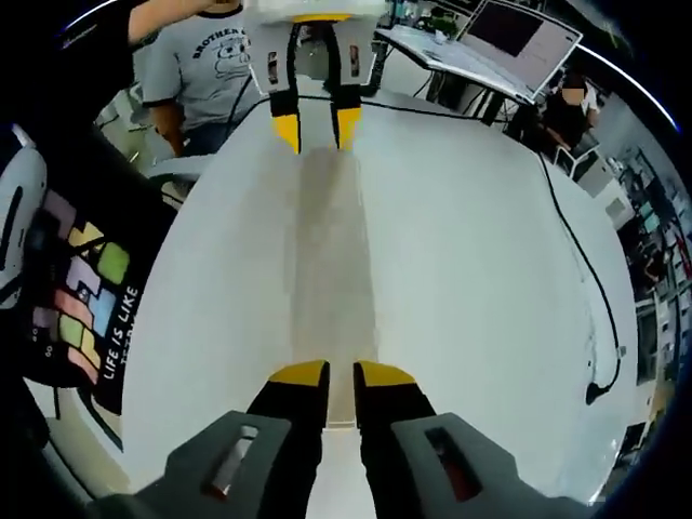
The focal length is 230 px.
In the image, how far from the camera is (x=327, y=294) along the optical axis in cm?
17.6

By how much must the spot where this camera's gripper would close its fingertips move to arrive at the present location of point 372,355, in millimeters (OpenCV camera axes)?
(11, 17, 30)

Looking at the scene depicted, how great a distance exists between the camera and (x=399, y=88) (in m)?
1.41

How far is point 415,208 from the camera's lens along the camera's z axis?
0.742 feet

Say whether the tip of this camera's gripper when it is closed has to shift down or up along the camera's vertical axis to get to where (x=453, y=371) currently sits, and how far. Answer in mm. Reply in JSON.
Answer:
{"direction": "down", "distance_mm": 39}

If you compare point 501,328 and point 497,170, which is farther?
point 497,170

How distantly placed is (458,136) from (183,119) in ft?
2.45

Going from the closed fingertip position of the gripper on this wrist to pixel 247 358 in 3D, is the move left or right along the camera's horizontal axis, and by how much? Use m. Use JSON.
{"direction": "left", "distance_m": 0.083}

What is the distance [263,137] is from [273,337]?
0.25 meters

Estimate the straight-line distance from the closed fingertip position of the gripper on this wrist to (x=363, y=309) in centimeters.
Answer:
4.8

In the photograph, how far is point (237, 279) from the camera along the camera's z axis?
0.17 meters

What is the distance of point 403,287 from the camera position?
0.19m

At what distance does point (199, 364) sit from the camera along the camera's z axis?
0.14 m

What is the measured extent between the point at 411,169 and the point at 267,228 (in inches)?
7.10

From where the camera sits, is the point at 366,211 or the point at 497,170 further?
the point at 497,170

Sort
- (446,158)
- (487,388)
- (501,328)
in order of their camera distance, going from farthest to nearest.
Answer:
(446,158) > (501,328) > (487,388)

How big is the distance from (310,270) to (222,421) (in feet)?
0.46

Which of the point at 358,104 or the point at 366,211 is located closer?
the point at 358,104

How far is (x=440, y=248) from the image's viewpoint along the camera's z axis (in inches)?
8.15

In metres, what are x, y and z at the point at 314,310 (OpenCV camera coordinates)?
(-0.022, 0.040, 0.169)

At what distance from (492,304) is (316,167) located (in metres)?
0.23

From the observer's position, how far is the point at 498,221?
23.6 centimetres

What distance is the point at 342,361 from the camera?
15.4 centimetres

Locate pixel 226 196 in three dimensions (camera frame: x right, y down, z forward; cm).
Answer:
(-12.2, -6.5, 21.1)

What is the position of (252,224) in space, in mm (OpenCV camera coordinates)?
(-84, -31, 199)

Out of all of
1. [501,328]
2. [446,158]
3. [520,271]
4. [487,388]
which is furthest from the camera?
[446,158]
